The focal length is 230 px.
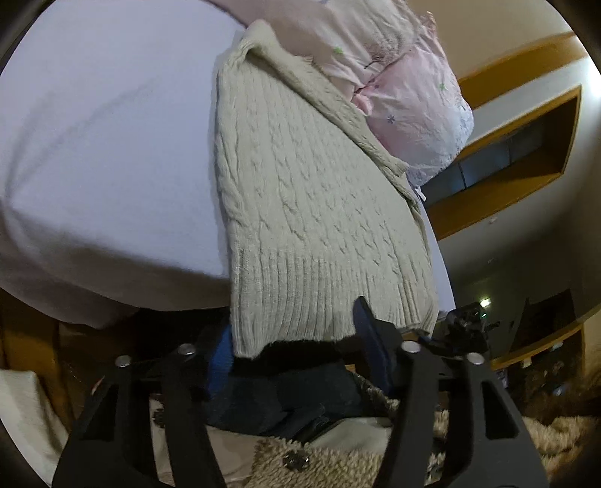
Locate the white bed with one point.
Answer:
(105, 149)

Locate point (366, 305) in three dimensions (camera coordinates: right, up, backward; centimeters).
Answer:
(3.4, -2.9, -10.5)

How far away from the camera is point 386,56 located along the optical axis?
1.111 ft

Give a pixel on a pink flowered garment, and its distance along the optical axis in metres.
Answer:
[409, 98], 0.405 metres

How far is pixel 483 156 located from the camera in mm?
1114

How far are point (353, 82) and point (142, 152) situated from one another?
440mm

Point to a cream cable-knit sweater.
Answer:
[308, 202]

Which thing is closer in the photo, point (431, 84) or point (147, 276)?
point (147, 276)

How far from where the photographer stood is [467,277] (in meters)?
2.525

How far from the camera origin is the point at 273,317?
0.320 ft

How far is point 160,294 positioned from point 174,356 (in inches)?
1.06

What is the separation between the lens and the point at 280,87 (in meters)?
0.195

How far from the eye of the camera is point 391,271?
193 millimetres

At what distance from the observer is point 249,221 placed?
99mm

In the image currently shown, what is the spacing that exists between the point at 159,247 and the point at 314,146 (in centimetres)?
15.7

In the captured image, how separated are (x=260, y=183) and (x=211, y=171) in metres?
0.027

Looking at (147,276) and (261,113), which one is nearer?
(147,276)

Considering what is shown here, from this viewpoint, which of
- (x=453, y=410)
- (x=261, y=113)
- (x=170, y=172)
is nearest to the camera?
(x=453, y=410)

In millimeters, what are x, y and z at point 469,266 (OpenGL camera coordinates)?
(2114, -272, -2215)

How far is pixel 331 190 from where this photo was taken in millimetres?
170
